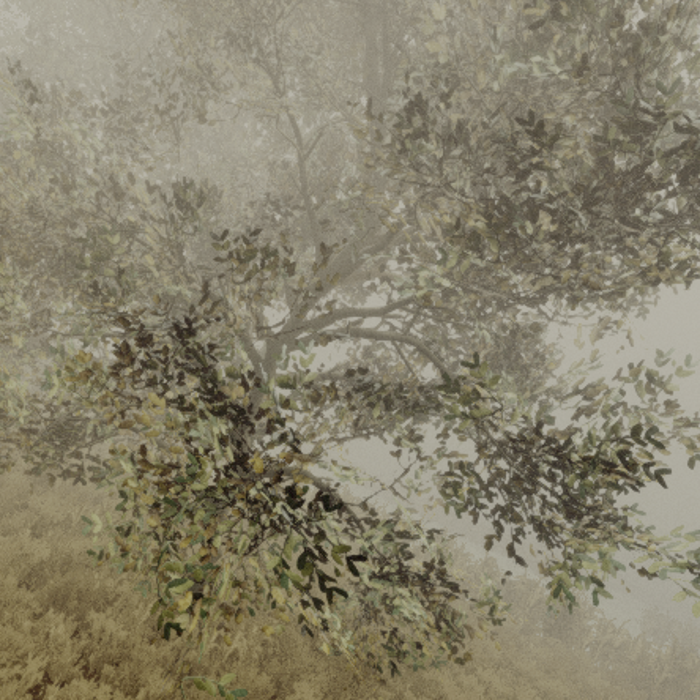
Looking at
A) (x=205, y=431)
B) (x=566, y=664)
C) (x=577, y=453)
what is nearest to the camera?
(x=205, y=431)

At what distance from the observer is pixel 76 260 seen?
6.86 metres

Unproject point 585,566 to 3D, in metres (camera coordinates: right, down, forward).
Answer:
(1.84, 1.74, 4.09)

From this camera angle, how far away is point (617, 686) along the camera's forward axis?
13197mm

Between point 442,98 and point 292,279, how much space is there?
4.20 m

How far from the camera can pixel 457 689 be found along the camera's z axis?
25.0 feet

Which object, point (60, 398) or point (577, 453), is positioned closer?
point (60, 398)

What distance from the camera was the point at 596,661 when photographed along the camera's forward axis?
16254mm

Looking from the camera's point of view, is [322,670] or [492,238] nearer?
[492,238]

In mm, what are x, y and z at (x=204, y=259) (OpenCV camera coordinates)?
(-2959, -1771, 10004)

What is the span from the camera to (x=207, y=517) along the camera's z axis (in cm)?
370

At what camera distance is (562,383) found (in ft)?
20.9

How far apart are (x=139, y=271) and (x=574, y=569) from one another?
6.48 metres

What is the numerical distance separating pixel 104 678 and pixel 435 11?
24.6ft

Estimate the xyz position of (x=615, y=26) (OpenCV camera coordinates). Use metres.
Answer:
(1.82, -2.24, 4.02)

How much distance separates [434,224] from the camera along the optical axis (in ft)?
19.9

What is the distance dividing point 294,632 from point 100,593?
2808mm

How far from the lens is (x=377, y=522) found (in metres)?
5.86

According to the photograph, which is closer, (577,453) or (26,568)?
(577,453)

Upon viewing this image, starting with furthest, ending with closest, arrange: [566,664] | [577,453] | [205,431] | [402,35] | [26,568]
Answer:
[566,664] → [402,35] → [26,568] → [577,453] → [205,431]

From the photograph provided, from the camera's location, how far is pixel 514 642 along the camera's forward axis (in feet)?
41.6

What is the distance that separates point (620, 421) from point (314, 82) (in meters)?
6.33

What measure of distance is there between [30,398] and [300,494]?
6.32 m
